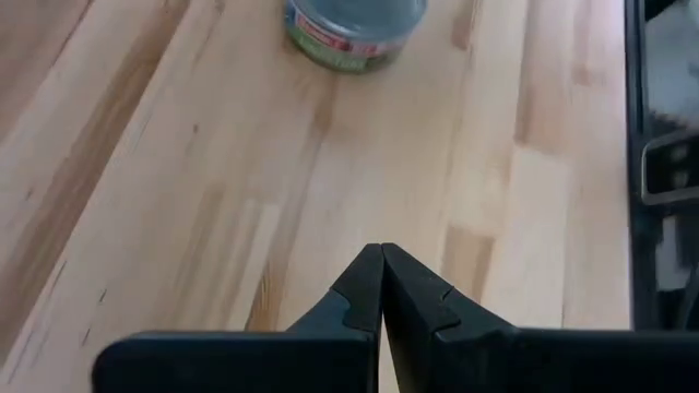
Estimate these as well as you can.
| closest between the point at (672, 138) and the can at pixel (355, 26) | can at pixel (355, 26) |
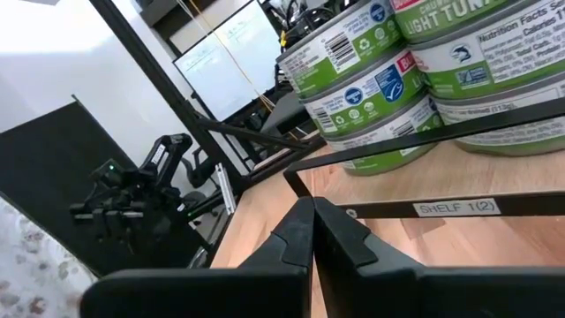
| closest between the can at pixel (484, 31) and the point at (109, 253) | can at pixel (484, 31) |
